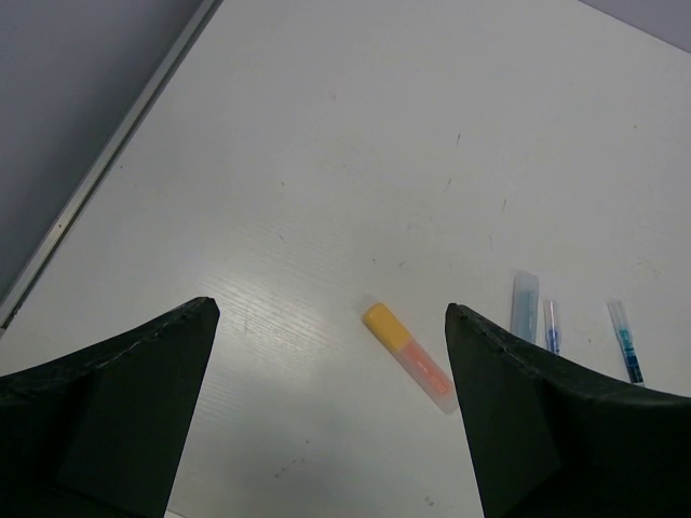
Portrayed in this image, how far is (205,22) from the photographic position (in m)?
0.45

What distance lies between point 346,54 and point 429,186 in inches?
6.75

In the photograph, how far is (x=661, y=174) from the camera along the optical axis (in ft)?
1.57

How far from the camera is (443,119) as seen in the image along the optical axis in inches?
17.83

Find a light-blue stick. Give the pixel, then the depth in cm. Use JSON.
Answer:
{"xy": [524, 308], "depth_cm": 41.3}

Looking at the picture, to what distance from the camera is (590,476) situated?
0.07 metres

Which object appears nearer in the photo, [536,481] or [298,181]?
[536,481]

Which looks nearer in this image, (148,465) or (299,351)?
(148,465)

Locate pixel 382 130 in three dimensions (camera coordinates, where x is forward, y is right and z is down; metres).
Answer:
(0.439, 0.039, -0.138)

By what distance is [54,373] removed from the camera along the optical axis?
0.256ft

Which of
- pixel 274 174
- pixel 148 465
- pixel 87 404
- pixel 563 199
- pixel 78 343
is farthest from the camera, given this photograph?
pixel 563 199

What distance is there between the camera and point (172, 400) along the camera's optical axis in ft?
0.37

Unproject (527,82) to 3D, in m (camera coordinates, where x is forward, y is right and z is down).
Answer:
(0.481, 0.208, -0.207)

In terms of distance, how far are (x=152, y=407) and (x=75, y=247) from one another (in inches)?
13.11

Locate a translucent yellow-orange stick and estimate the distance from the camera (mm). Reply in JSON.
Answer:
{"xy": [407, 356], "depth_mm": 377}

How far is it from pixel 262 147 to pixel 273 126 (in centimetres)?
2.5

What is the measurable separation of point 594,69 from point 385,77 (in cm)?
25.8

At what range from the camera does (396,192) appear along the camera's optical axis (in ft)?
1.39

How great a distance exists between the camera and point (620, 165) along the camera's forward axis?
18.60 inches
